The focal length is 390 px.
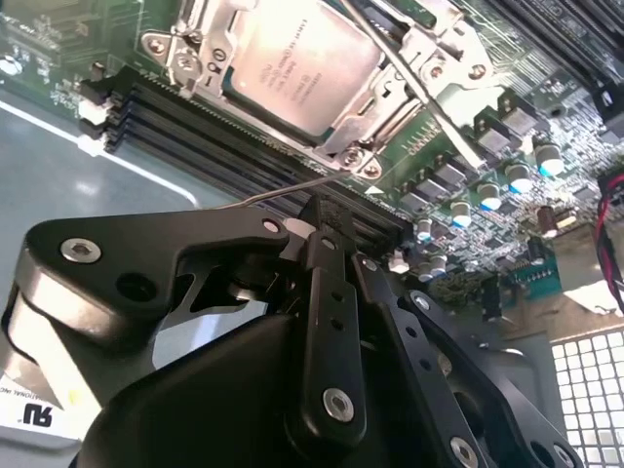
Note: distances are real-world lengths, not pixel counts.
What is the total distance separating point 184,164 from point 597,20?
0.16 metres

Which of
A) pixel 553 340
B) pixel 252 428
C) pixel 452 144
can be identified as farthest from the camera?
pixel 553 340

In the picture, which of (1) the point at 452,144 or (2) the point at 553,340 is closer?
(1) the point at 452,144

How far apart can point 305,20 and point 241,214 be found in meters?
0.06

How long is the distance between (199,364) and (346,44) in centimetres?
9.8

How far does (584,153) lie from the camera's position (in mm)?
138

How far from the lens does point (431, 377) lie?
0.257 feet

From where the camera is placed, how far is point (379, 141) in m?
0.14

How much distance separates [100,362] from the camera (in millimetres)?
64

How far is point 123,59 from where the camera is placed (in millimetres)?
143

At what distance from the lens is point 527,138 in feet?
0.45

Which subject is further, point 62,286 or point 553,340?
point 553,340

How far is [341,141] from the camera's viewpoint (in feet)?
0.48

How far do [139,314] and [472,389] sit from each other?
82mm

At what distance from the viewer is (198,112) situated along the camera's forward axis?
0.508 feet

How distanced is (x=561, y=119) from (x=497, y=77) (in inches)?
1.13

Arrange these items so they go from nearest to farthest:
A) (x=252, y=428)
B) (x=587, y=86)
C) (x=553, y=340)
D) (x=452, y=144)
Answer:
1. (x=252, y=428)
2. (x=587, y=86)
3. (x=452, y=144)
4. (x=553, y=340)

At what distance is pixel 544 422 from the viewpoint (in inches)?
3.54

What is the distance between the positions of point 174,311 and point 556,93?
132 millimetres

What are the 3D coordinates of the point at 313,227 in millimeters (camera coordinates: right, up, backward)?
(1, 2, -134)

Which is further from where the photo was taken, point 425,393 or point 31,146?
point 31,146

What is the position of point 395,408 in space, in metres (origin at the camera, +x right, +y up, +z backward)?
(0.016, -0.034, -0.074)

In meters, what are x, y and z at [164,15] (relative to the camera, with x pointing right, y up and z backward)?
(-0.048, 0.072, -0.126)
